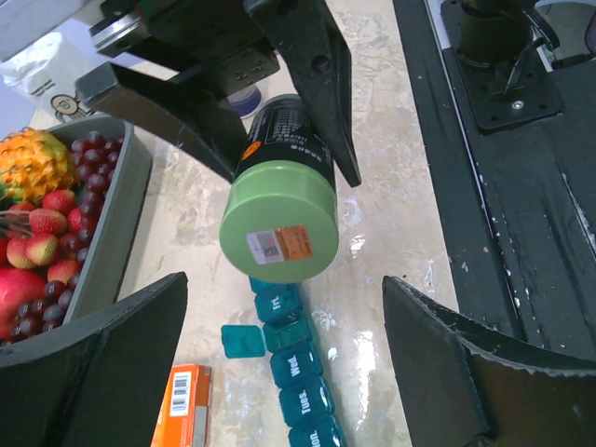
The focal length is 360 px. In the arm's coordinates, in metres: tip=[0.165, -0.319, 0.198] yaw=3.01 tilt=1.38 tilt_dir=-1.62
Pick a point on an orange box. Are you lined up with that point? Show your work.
Orange box: pixel (181, 427)
Spot straight below the gripper: (380, 357)
Offset right in the picture: about -0.168 m
Offset up in the picture: about -0.049 m
Picture right, in the arm's axes = (cos(yaw), sin(yaw)) = (cos(3.01), sin(3.01)) = (-0.991, 0.131)
Picture up, in the arm's axes = (-sin(yaw), cos(yaw)) = (-0.131, -0.991)
Move = offset right * picture right + offset up * picture up = -0.168 * (-0.991, 0.131) + (-0.049) * (-0.131, -0.991) = (0.173, 0.027) m
Goal = tip + move = (0.165, -0.319) + (0.173, 0.027) = (0.338, -0.292) m
Length of the move = sqrt(0.173^2 + 0.027^2) = 0.175 m
Lined up (within 0.02 m)? 0.175 >= 0.02, so no
